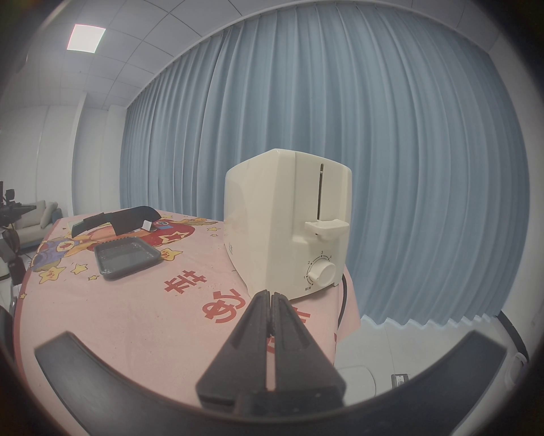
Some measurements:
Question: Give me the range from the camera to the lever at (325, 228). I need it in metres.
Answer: 0.124m

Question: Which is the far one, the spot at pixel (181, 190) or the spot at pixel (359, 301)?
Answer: The spot at pixel (181, 190)

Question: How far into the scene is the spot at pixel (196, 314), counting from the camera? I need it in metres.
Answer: 0.117m

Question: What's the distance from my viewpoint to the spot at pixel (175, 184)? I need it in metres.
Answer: 1.358m

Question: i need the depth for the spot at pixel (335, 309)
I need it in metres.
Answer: 0.143m

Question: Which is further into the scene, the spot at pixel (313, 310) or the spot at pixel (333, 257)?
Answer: The spot at pixel (333, 257)

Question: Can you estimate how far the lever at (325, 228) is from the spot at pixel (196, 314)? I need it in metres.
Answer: 0.147m

